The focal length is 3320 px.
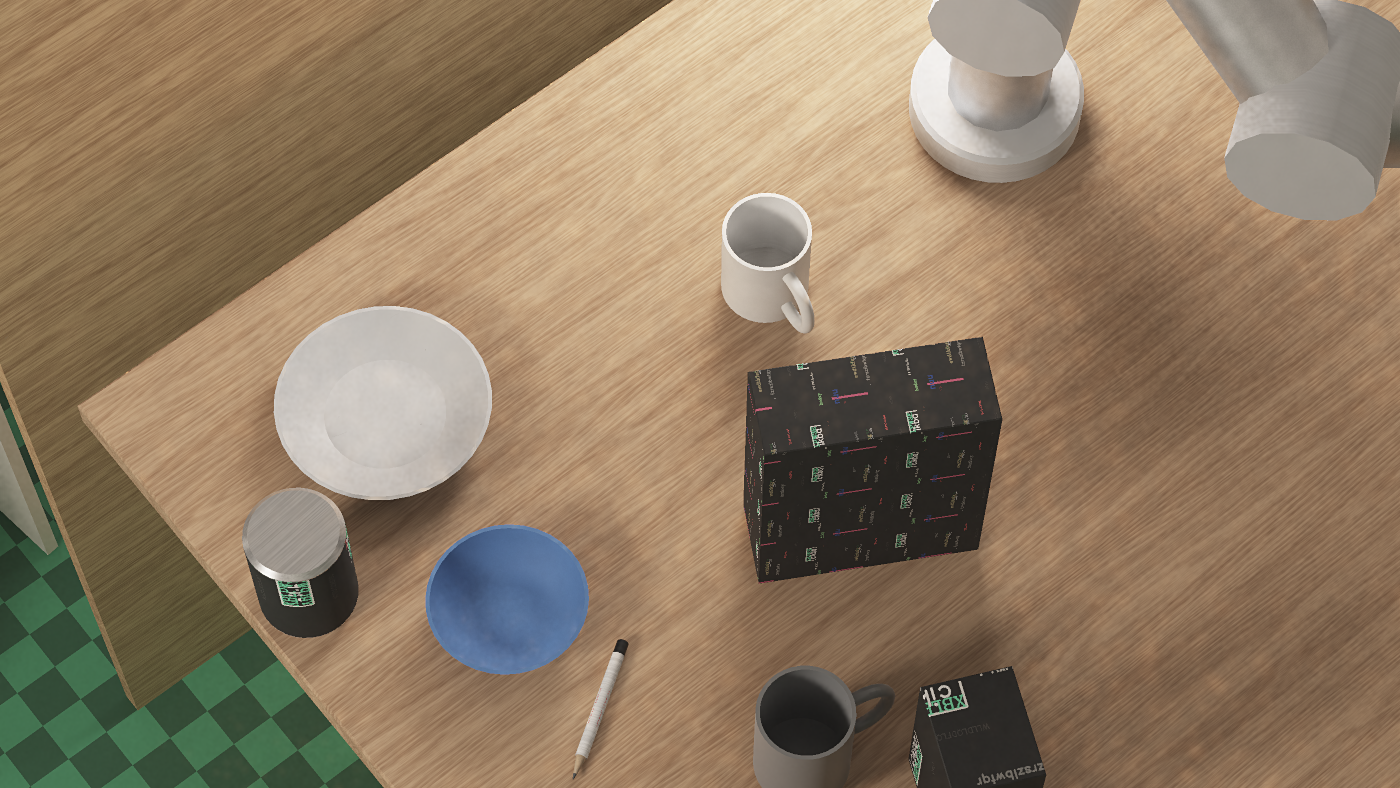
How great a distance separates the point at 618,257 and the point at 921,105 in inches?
10.55

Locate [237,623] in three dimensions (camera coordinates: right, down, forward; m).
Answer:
(-0.465, 0.231, 3.339)

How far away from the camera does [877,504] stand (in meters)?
2.377

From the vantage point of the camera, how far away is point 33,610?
3381 millimetres

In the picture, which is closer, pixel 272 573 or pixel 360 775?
pixel 272 573

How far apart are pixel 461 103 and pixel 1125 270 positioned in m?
0.623

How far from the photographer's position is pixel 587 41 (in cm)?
293.6

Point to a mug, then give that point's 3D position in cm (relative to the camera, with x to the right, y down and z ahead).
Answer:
(810, 727), at (8.0, 24.2, 241.1)

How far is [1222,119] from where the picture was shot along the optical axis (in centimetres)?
265.3

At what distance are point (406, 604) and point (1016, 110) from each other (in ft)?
2.000

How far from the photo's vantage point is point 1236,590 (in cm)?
246.6

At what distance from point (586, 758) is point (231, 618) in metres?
1.001

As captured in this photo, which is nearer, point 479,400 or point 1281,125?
point 1281,125

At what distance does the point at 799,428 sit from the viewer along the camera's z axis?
2283 mm

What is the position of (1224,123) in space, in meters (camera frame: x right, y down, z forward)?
(0.419, -0.216, 2.652)

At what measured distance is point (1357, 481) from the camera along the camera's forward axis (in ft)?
8.225

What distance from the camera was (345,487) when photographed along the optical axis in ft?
8.133

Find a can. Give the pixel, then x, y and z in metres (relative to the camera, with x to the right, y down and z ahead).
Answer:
[301, 562], at (-0.282, 0.119, 2.353)
